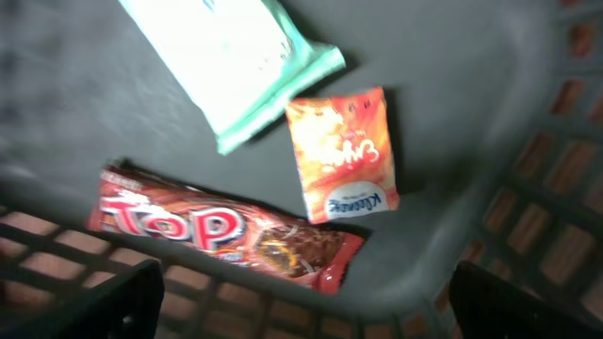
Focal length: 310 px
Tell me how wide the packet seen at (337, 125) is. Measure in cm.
~5.3 cm

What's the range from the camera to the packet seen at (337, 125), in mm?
~167 mm

